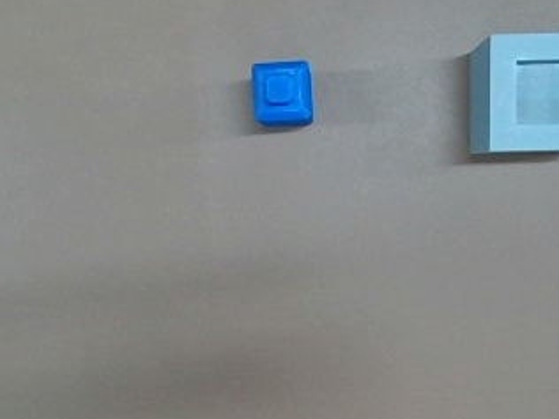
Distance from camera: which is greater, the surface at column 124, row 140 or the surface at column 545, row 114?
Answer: the surface at column 124, row 140
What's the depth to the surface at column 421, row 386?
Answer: 628 millimetres
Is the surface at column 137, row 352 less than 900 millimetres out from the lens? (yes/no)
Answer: yes
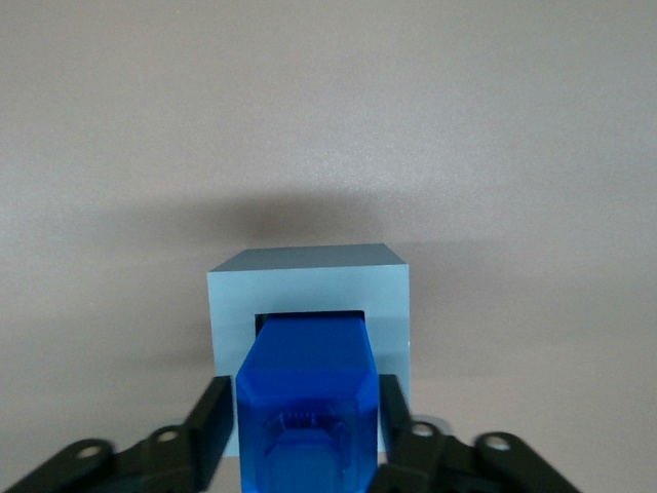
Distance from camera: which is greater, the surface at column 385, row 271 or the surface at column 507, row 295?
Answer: the surface at column 507, row 295
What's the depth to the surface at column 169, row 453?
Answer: 97 millimetres
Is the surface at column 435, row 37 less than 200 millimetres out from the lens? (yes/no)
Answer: no
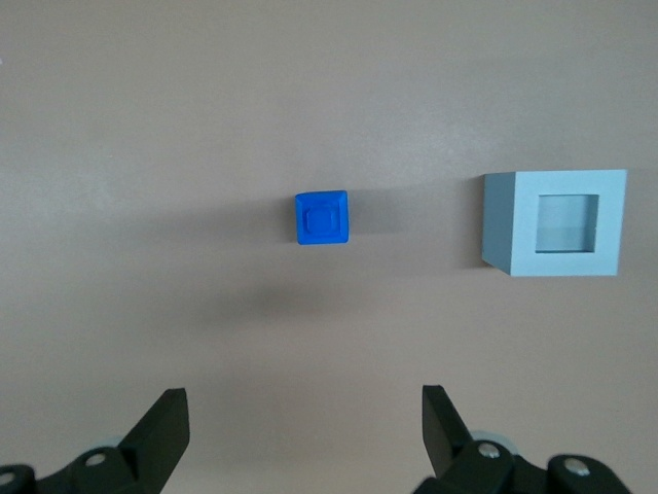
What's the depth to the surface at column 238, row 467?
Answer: 473 millimetres
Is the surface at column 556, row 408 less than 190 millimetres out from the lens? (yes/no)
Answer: no
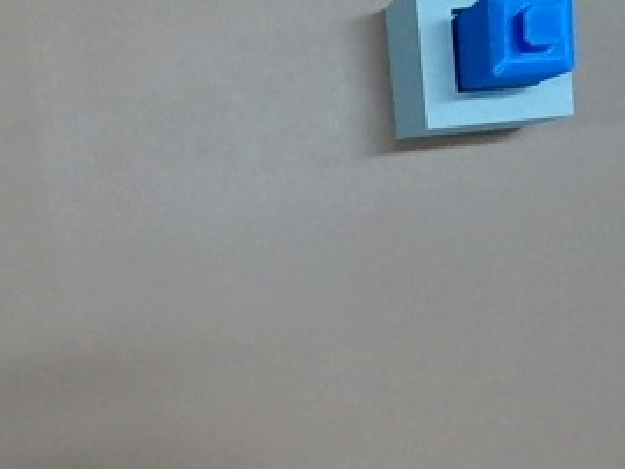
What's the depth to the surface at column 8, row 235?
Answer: 594 millimetres
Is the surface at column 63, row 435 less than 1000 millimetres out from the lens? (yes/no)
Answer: yes
